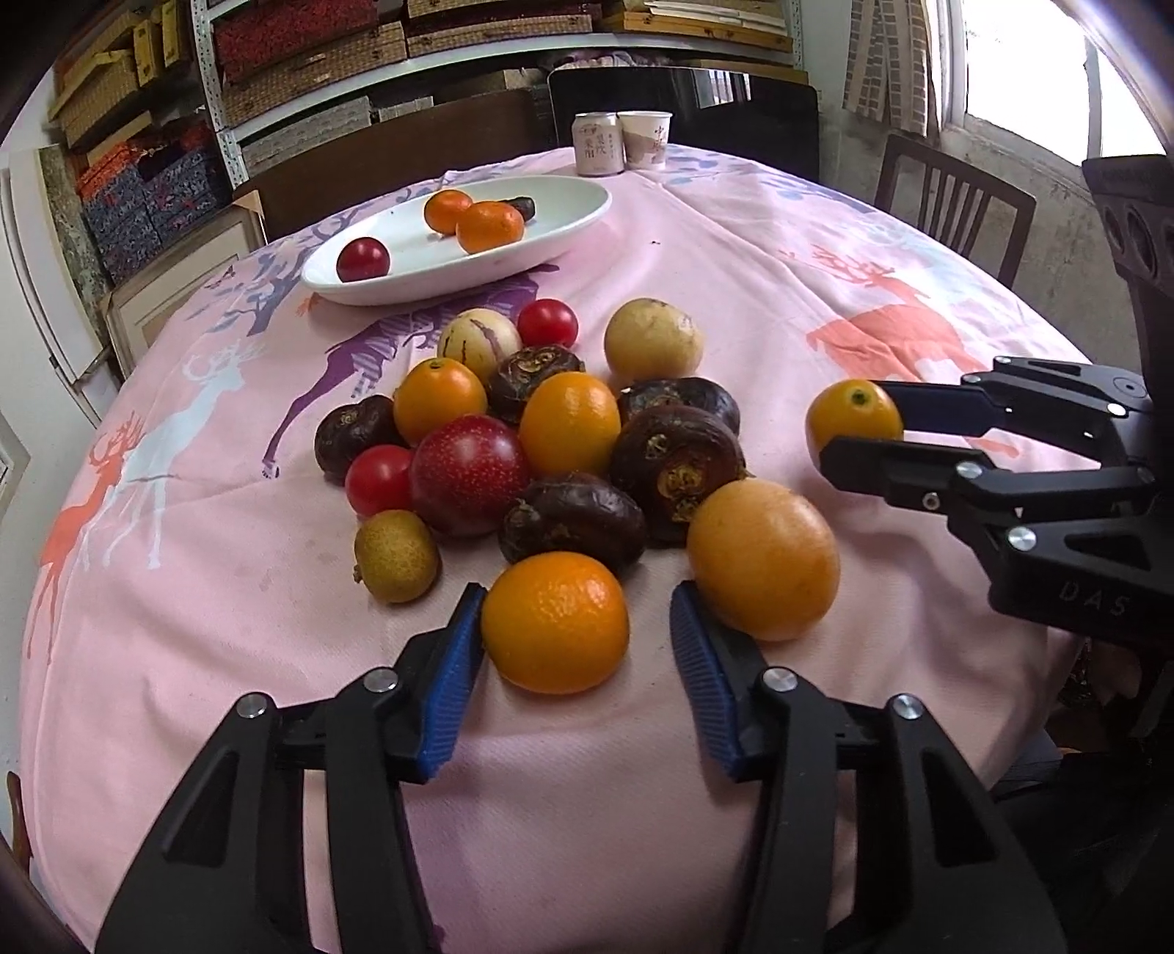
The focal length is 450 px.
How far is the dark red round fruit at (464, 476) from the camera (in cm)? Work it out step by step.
Physical size ≈ 3.9 cm
Endpoints: (430, 526), (502, 422)
Size in the image = √((502 - 430)² + (526 - 422)²) = 126 px
Distance = focal length × physical size / size in the image = 450 × 3.9 / 126 = 13.9 cm
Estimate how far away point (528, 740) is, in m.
0.10
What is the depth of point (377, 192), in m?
0.96
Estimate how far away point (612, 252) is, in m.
0.29
